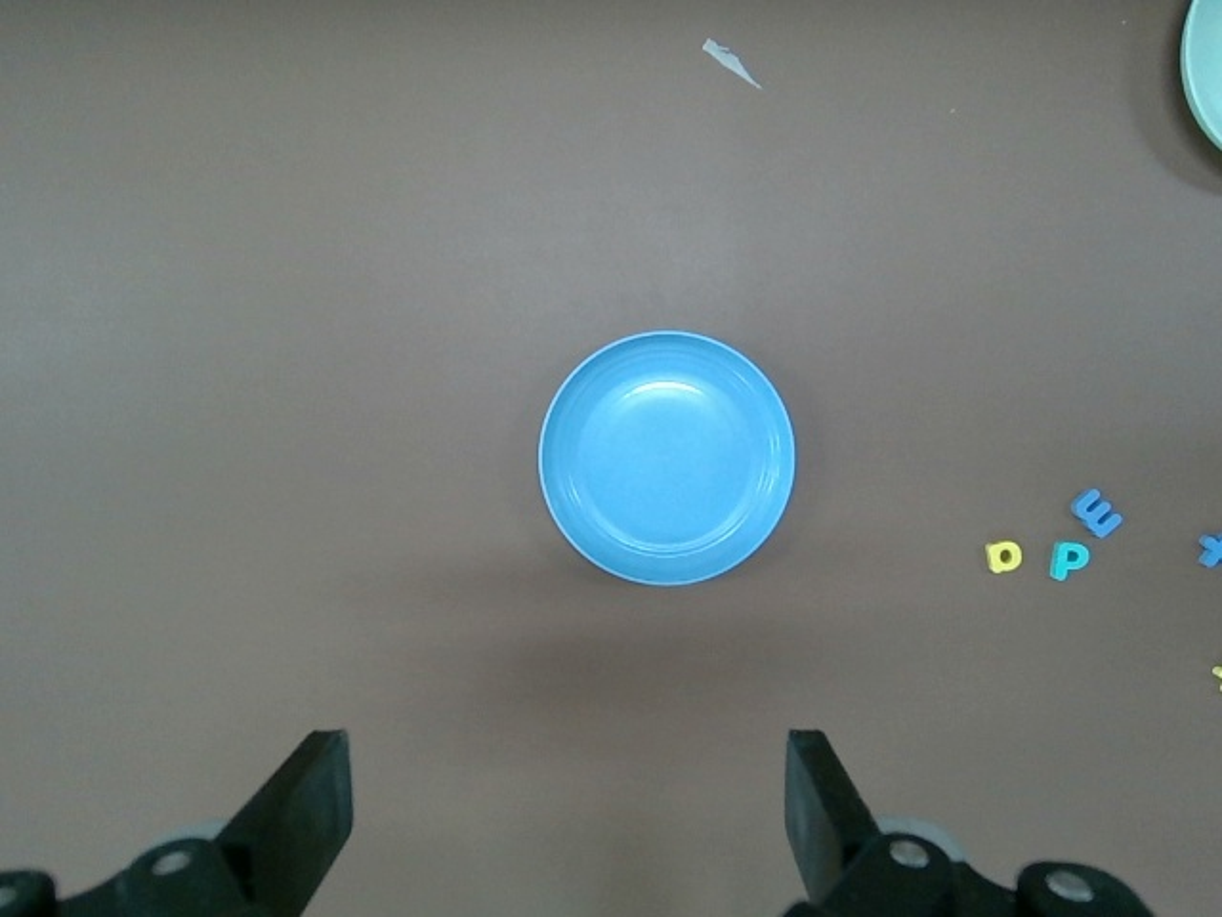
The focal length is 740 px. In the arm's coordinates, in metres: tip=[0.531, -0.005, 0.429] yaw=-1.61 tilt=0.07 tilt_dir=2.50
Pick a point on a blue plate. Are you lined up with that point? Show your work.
Blue plate: at (669, 434)
Where the gripper would land: (624, 469)
Offset right in the image ≈ 0.036 m
Offset up in the image ≈ 0.027 m
Image right, in the arm's axes = (cos(yaw), sin(yaw)) = (cos(-1.61), sin(-1.61)) = (-0.039, -0.999)
Image up, in the arm's axes = (-sin(yaw), cos(yaw)) = (0.999, -0.039)
Move = offset right * image right + offset up * image up = 0.036 * (-0.039, -0.999) + 0.027 * (0.999, -0.039) = (0.026, -0.037) m
Target = tip + move = (0.531, -0.005) + (0.026, -0.037) = (0.557, -0.042) m
Distance to move = sqrt(0.026^2 + (-0.037)^2) = 0.045 m
Lined up (within 0.02 m)? 0.045 >= 0.02, so no
